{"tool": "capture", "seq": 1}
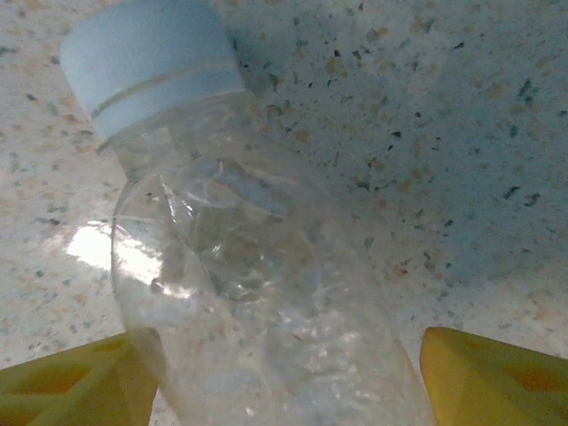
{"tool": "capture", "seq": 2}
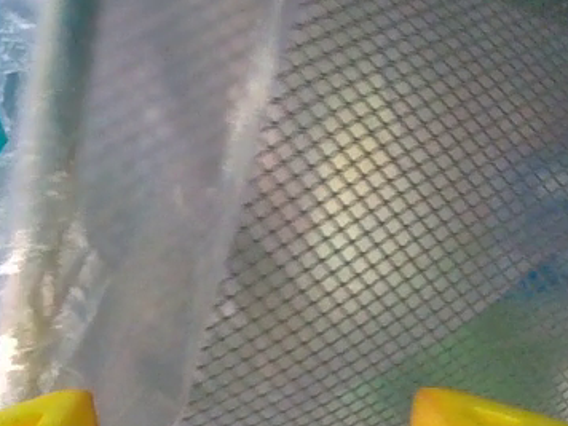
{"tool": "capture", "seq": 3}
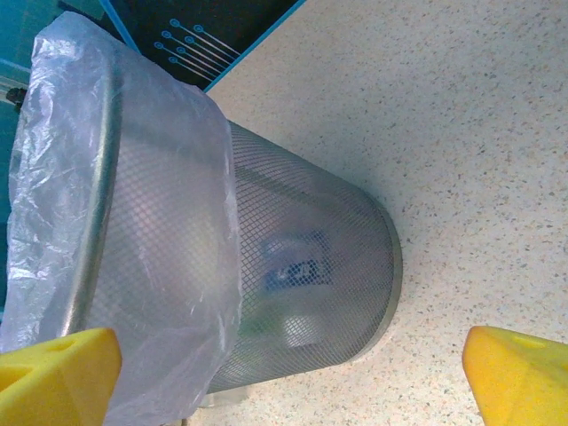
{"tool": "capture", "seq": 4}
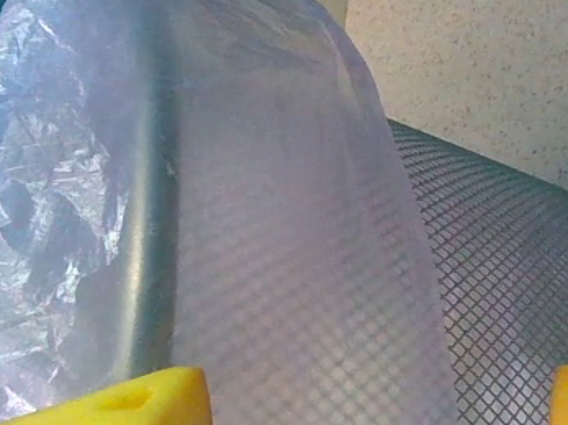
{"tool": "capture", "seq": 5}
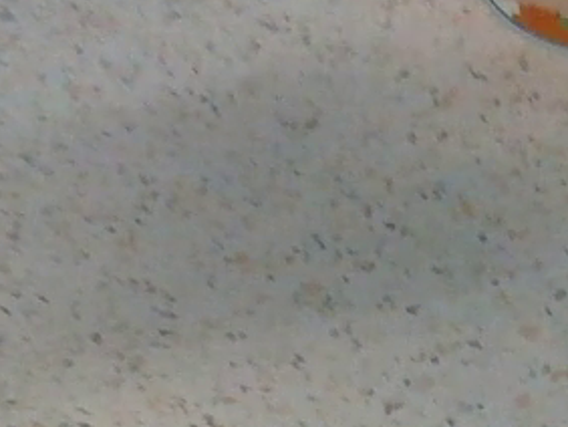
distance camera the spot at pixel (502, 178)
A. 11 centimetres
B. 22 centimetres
B.

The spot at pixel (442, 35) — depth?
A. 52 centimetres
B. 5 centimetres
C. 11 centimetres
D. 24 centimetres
D.

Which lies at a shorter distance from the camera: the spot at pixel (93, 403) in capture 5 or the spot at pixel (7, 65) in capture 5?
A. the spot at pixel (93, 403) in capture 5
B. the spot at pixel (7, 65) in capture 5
A.

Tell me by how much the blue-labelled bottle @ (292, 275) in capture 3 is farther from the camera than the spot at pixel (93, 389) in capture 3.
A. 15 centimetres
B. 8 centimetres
A.

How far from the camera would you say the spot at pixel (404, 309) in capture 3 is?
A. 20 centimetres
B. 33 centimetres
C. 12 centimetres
B.

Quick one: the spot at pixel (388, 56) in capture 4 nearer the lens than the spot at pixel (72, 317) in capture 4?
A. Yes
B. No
B.

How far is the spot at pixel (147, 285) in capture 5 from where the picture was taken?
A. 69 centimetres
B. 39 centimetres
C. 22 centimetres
C.

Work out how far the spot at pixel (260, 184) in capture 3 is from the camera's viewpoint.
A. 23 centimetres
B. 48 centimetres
A.

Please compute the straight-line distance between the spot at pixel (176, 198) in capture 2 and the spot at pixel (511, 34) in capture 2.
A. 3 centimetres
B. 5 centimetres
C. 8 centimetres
C.

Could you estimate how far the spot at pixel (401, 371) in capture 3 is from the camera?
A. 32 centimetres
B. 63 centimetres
A.

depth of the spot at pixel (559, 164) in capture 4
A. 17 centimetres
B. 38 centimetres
B.

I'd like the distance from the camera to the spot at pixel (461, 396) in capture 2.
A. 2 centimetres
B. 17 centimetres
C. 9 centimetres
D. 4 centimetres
C.

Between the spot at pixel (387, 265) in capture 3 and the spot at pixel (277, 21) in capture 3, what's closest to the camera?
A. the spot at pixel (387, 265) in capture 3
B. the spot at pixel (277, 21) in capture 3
A.

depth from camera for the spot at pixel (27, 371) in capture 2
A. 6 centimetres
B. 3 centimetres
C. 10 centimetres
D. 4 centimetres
C.

